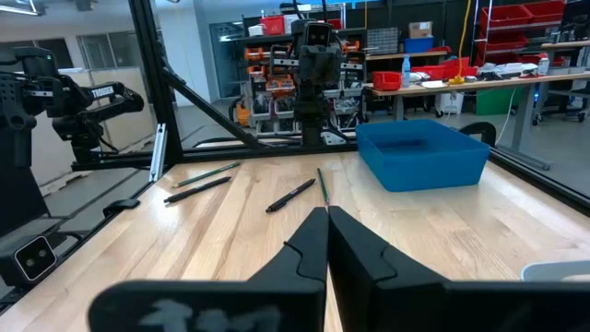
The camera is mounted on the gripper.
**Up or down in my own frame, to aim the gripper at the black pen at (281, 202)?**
Shift down.

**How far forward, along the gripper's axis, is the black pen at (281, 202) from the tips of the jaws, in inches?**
I'd say 14.1 inches.

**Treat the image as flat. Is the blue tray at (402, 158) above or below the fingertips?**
In the image, the blue tray at (402, 158) is above the fingertips.

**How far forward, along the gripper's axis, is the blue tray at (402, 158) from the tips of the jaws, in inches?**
I'd say 14.6 inches.

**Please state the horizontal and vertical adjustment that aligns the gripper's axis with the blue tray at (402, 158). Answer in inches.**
You'd move 6.4 inches right and 4.1 inches down.

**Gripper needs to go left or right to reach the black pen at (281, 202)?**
I'm going with left.

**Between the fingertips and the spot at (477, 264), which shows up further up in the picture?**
In the picture, the fingertips appear further up.

